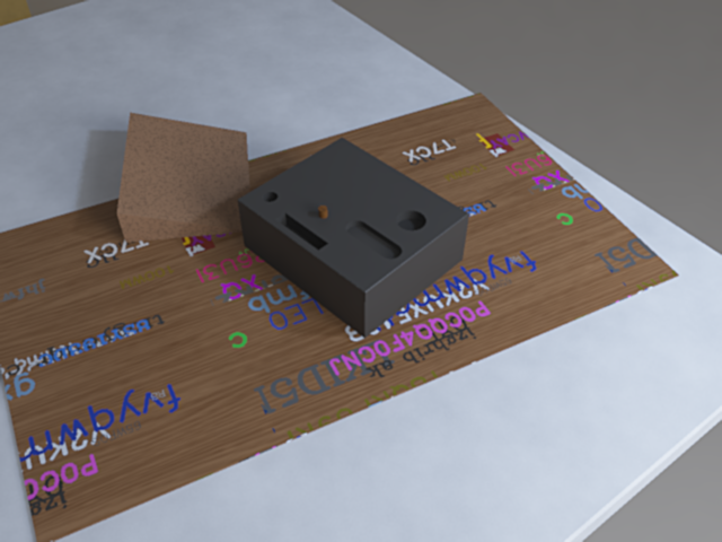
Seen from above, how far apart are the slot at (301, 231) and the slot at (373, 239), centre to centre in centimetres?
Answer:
approximately 5.4 centimeters
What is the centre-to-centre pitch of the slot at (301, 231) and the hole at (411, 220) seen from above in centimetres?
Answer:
approximately 8.2 centimeters
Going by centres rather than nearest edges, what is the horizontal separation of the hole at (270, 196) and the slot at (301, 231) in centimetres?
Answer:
approximately 4.7 centimeters
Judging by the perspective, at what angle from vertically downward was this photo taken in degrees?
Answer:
approximately 44 degrees
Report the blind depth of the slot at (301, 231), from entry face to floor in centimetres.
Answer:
approximately 1.2 centimeters
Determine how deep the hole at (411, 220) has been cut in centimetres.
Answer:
approximately 0.9 centimeters
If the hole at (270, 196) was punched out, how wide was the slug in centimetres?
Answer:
approximately 1.2 centimeters
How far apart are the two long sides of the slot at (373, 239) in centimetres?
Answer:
approximately 1.7 centimeters
